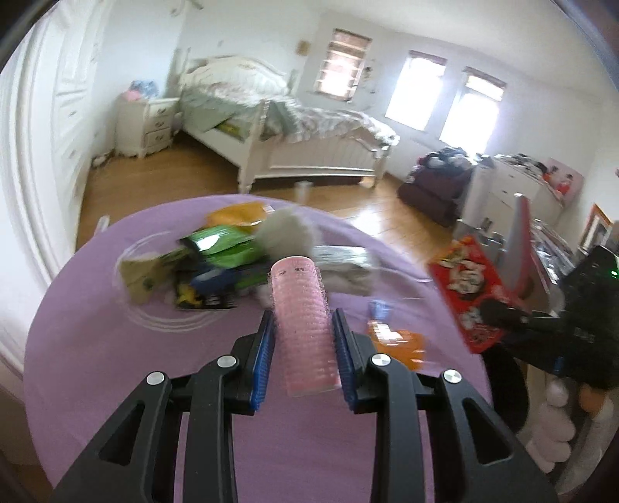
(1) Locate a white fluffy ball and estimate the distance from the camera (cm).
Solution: (286, 232), 25.2 cm
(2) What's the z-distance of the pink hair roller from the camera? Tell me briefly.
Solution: Depth: 10.9 cm.
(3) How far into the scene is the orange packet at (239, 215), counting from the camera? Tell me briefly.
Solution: Roughly 32.8 cm.
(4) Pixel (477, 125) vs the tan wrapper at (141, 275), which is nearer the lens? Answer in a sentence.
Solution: I'd say the tan wrapper at (141, 275).
